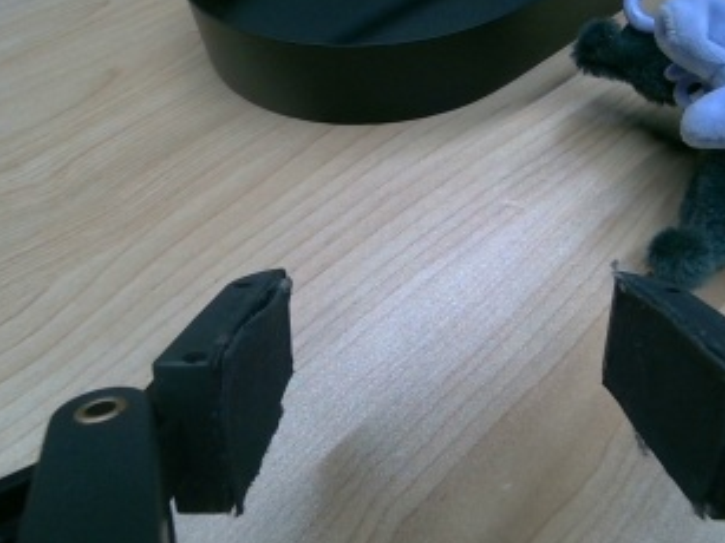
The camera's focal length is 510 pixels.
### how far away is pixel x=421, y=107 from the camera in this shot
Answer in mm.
185

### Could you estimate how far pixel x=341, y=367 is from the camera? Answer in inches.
5.2

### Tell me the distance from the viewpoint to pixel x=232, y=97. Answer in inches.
8.1

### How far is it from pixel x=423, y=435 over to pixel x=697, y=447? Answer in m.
0.063

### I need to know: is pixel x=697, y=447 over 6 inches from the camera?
no

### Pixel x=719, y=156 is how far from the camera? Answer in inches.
5.0

